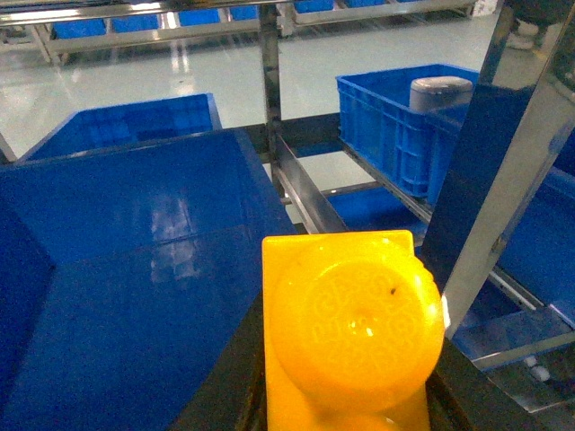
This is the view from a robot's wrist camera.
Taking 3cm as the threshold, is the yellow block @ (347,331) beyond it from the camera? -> yes
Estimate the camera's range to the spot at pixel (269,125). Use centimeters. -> ~96.8cm
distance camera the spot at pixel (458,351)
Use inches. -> ~2.9in
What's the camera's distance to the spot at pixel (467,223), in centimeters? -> ~22.3cm
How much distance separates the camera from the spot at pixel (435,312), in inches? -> ~2.6in
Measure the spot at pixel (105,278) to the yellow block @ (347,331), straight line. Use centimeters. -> ~55.9cm
